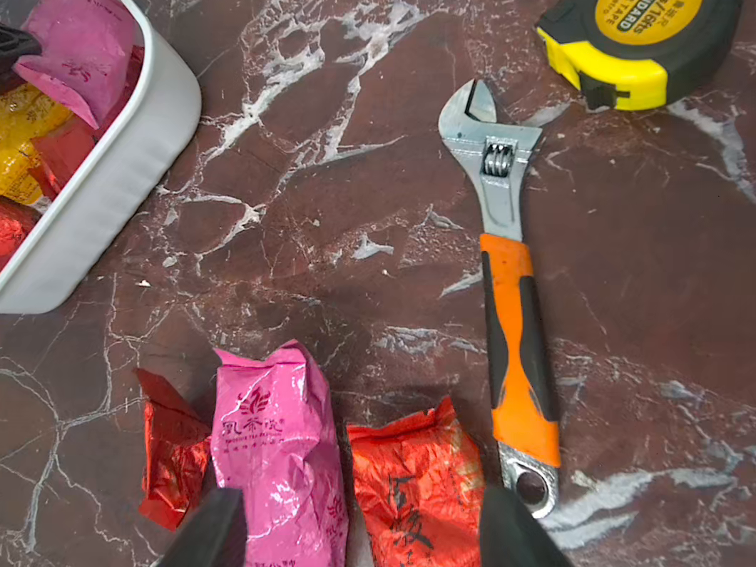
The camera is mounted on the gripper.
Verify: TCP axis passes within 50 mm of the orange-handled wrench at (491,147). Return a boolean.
False
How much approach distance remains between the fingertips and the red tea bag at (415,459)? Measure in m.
Around 0.094 m
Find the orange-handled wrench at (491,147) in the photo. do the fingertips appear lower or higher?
Lower
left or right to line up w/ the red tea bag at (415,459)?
Right
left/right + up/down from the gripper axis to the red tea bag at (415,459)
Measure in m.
Right by 0.025 m; down by 0.097 m
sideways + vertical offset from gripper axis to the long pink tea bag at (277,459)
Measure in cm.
Left by 4.0 cm; down by 10.4 cm
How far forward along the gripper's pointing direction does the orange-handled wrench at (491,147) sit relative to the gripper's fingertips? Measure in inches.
Around 7.4 in
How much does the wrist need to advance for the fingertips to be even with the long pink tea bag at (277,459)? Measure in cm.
Around 9.9 cm
